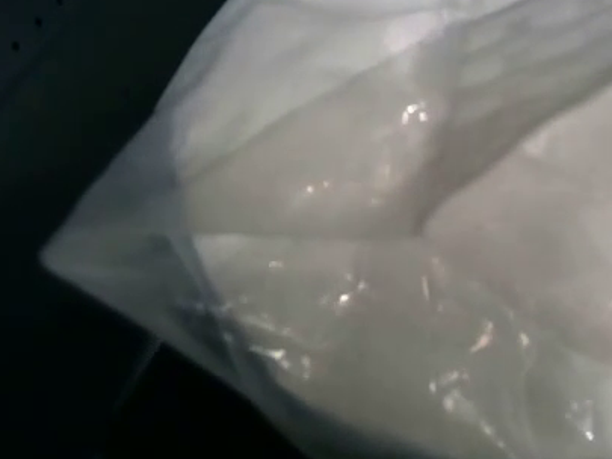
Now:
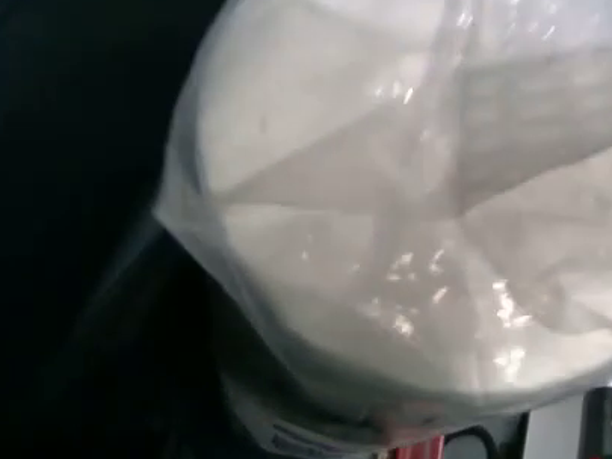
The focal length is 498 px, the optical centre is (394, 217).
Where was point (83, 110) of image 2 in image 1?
[110, 151]
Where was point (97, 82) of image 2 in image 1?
[122, 120]
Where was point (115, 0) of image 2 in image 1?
[133, 36]
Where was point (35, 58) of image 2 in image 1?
[57, 102]
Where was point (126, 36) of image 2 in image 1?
[147, 71]
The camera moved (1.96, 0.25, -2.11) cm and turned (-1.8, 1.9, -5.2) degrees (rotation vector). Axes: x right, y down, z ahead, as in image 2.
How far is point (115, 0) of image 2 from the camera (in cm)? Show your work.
In image 1: (133, 36)
Lens distortion: small
Without the rotation = (133, 36) rotated by (1.8, -1.9, 5.2) degrees = (127, -10)
Disparity in x = 127 - 115 = 12 px
Pixels from centre = 127 - 394 = -267 px
Depth = (focal length * move right - pixels from centre * move ahead) / disparity = (498 * 1.96 - (-267) * (-2.11)) / 12 = (976.08 - 563.37) / 12 = 412.71 / 12 = 34.4 cm
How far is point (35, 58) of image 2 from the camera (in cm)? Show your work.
In image 1: (57, 102)
Lens distortion: small
Without the rotation = (57, 102) rotated by (1.8, -1.9, 5.2) degrees = (42, 51)
Disparity in x = 42 - 35 = 7 px, too small to triangulate
Depth by eye ≈ 30.5 cm
